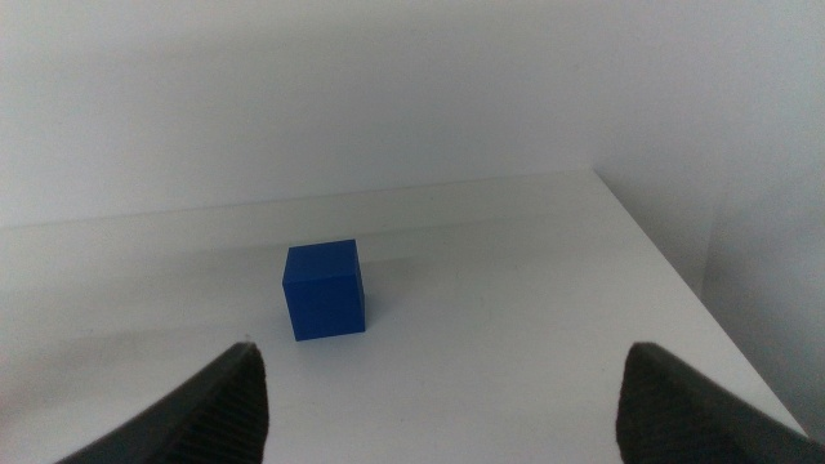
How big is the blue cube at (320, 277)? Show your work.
Real span ≈ 6.8 cm
Edges: (316, 243), (329, 335)
Span in the image = sqrt((329 - 316)^2 + (335 - 243)^2) = 93 px
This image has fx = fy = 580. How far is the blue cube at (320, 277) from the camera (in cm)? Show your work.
Depth = focal length * real span / span in the image = 580 * 6.8 / 93 = 42.4 cm
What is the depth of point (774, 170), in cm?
55.3
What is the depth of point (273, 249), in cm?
54.7
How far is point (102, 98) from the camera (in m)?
0.58
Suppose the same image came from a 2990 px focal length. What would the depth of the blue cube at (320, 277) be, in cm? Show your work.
Depth = focal length * real span / span in the image = 2990 * 6.8 / 93 = 218.6 cm
